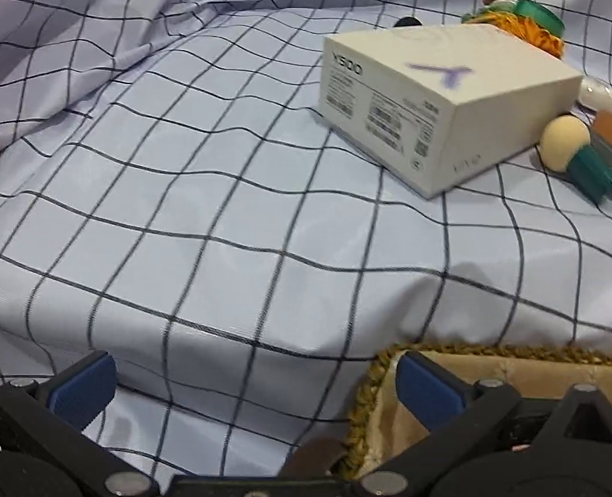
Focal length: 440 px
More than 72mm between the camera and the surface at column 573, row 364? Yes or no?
Yes.
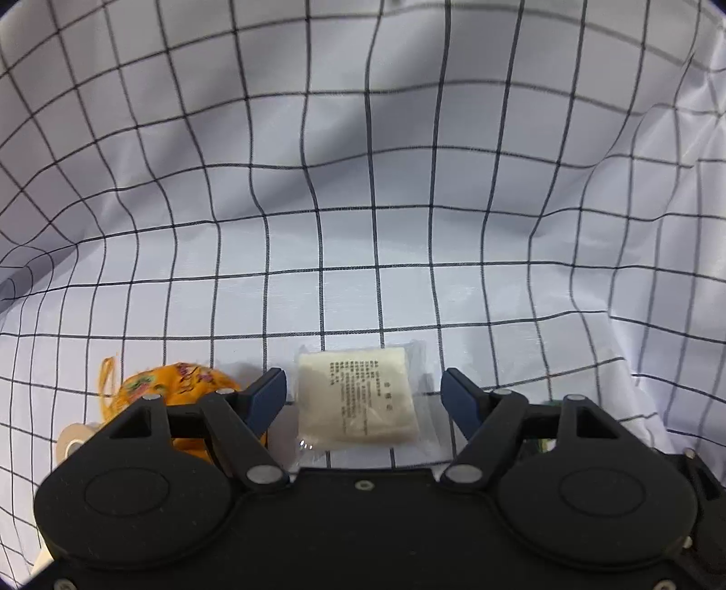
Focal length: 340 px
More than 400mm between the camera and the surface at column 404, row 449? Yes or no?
No.
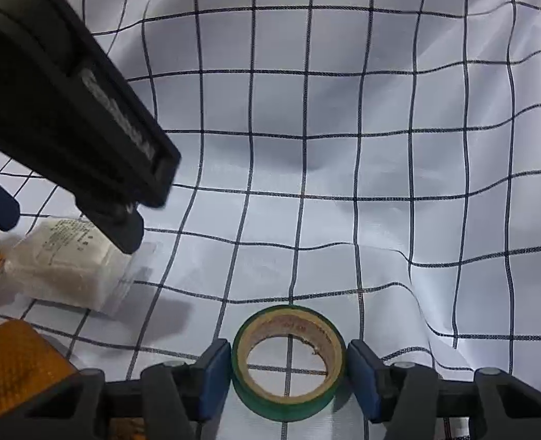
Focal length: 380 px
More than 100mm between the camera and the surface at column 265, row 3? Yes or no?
Yes.
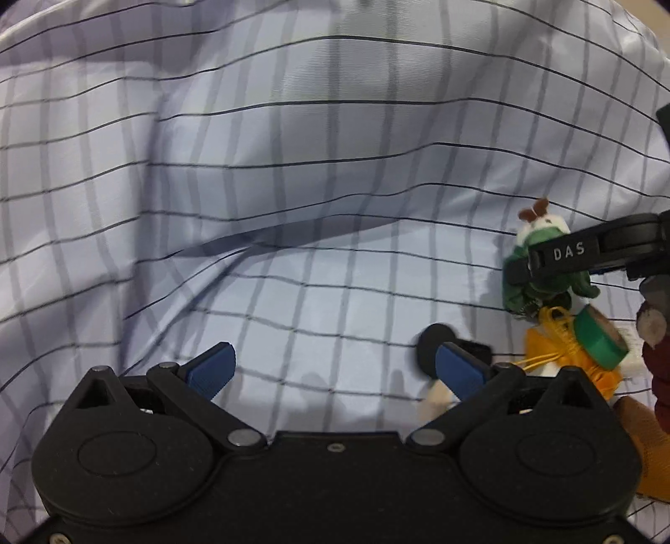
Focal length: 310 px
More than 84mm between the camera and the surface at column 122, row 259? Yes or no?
Yes.
